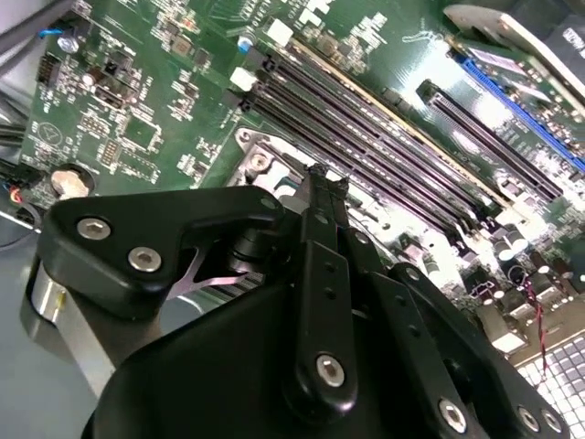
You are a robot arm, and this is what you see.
Relative to the camera, the point at (200,107) sits at a depth of one hundred seventy-five millimetres.
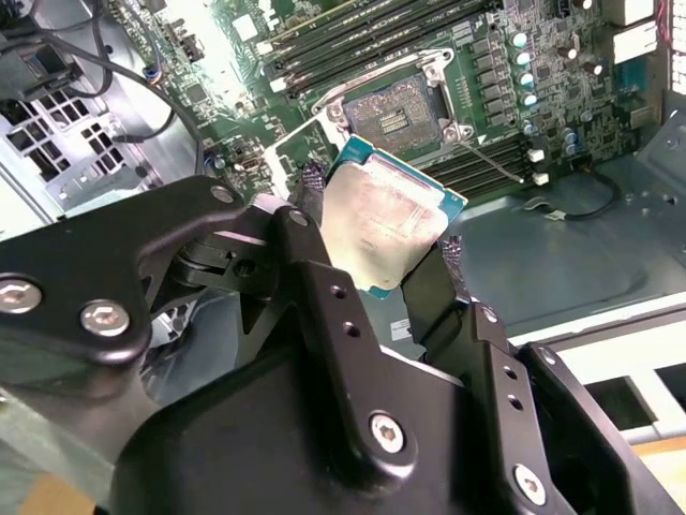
Relative to the camera, the point at (359,415) sits at a depth of sixty-two millimetres.
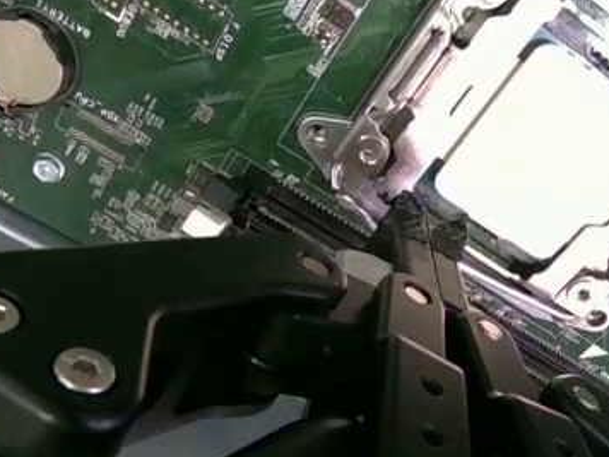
Relative to the camera, the point at (399,240) sits at a depth of one hundred forty-three millimetres.
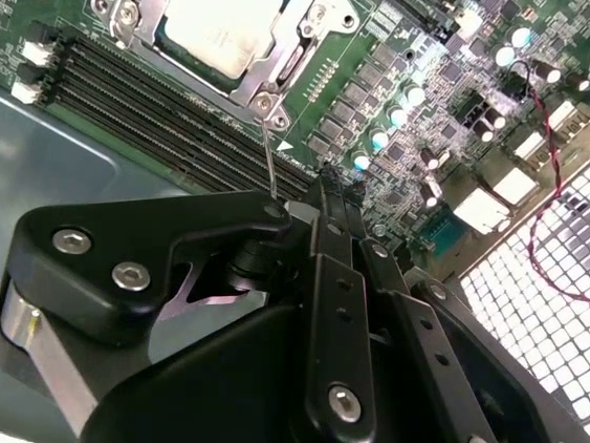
Relative to the camera, the point at (262,55) sits at a depth of one hundred eighty-seven millimetres.
